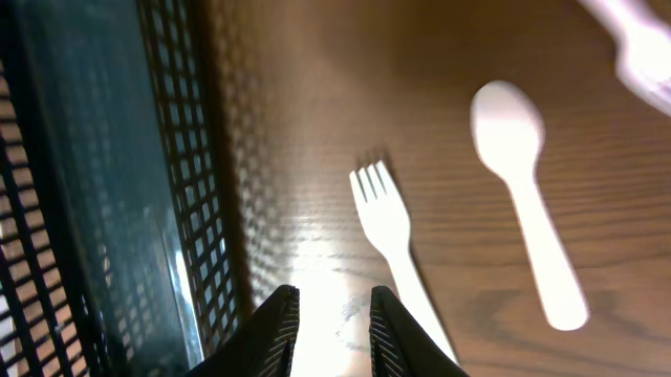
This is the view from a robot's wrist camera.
Q: Could you estimate how far the point at (x=341, y=344) is from the camera, in millimeters? A rough figure will do.
A: 229 millimetres.
Q: If I'm looking through this camera, how far away is the point at (x=569, y=180), in millimeters? A rough figure will do.
A: 198 millimetres.
Q: Tell me if the point at (x=219, y=171) is beyond 400 millimetres from the camera.
A: No.
Q: Work out how far the point at (x=114, y=19) is from the camera's viewpoint. In millimeters, please. A rough figure will do.
A: 186 millimetres.
Q: Next, the distance between the point at (x=219, y=171) and the point at (x=114, y=19). In millimeters, please. A rough figure will do.
A: 100 millimetres.
Q: Is the separation between the point at (x=129, y=16) and the camera under 90 millimetres?
A: No.
Q: Is the point at (x=559, y=37) more than 270 millimetres from where the picture was taken?
A: No.
Q: Report the depth value at the point at (x=321, y=135). In millimeters, please. A rough figure will do.
A: 200 millimetres.
